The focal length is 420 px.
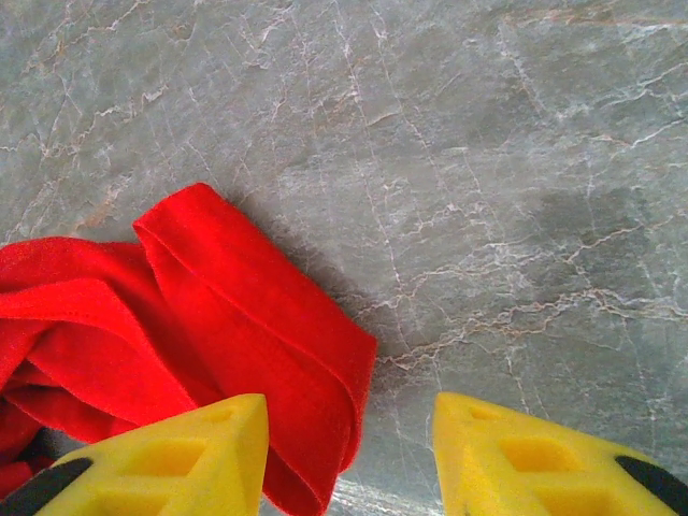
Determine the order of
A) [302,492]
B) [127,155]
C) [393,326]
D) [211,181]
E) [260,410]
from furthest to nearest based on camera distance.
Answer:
[127,155], [211,181], [393,326], [302,492], [260,410]

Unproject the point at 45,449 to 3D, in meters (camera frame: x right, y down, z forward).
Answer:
(-0.167, 0.108, 0.230)

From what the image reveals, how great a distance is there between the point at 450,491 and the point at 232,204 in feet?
0.395

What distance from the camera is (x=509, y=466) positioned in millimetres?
61

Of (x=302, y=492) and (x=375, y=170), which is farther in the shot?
(x=375, y=170)

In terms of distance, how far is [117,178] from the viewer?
191mm

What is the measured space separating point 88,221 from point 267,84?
0.390ft

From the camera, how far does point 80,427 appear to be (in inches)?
7.24

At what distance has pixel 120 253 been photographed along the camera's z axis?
16.3 centimetres

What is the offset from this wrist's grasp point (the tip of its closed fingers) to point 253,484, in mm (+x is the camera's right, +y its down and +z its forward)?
(-19, 9, -12)

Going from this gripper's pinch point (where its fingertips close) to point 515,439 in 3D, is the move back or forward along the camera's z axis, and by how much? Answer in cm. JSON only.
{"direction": "back", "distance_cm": 2.4}

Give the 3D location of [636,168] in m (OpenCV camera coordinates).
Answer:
(0.069, -0.021, 0.100)

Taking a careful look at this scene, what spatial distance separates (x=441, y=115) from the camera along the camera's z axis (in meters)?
0.121

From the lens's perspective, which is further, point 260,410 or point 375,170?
point 375,170

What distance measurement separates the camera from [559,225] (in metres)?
0.108

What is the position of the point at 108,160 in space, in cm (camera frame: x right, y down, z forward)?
(-11.1, -4.3, 19.3)

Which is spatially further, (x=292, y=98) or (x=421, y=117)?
(x=292, y=98)

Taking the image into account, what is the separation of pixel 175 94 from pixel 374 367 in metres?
0.134

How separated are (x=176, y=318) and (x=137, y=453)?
76 millimetres

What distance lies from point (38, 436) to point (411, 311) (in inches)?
9.18

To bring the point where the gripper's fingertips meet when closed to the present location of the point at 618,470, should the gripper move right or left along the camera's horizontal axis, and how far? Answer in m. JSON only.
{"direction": "right", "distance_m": 0.038}

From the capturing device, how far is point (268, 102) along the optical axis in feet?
0.491

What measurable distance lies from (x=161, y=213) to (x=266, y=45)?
70 millimetres

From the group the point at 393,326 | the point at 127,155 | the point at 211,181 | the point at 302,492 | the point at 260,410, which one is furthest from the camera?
the point at 127,155

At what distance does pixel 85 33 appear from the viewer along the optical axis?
0.645ft

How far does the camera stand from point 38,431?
8.98 inches

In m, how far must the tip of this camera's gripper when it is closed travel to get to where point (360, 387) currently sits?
0.025
